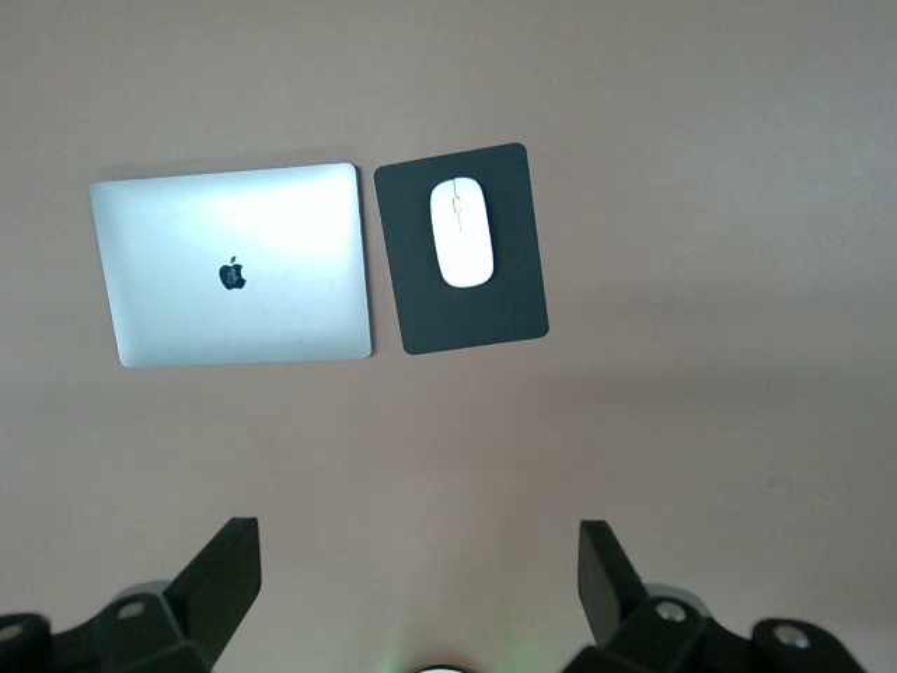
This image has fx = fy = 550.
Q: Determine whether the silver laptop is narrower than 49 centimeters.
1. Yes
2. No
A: 1. Yes
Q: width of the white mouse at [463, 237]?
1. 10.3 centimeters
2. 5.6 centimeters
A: 2. 5.6 centimeters
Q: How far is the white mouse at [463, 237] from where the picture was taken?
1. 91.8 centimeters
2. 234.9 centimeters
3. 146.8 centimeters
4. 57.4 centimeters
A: 4. 57.4 centimeters
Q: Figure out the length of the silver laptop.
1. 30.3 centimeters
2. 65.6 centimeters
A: 1. 30.3 centimeters
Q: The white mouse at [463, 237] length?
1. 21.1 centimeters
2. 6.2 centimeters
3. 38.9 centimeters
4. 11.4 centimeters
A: 4. 11.4 centimeters
